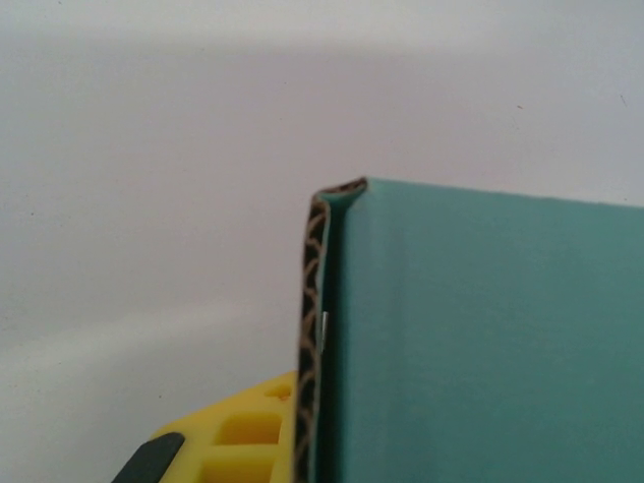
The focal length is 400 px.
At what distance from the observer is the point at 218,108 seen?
0.217 meters

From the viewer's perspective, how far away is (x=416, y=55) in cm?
29.7

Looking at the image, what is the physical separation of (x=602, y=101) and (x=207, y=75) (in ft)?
1.261

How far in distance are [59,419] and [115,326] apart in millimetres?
39

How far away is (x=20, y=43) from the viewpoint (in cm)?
18.4

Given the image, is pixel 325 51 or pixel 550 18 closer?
pixel 325 51

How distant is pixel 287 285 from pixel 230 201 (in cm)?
5.2

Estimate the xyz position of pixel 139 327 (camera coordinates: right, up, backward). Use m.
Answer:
(-0.080, -0.038, -0.173)

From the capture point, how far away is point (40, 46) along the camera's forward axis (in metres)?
0.187

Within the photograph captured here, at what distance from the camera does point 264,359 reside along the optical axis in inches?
7.52

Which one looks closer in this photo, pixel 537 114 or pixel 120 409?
pixel 120 409

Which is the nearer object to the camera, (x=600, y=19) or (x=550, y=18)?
(x=550, y=18)

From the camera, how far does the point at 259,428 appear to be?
7.3cm

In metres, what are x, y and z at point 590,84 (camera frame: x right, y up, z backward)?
(0.264, 0.154, -0.391)

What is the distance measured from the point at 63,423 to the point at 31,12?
0.620 feet

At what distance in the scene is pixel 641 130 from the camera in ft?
1.335

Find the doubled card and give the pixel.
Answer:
[484,344]

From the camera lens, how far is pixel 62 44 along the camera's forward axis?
19.2 centimetres
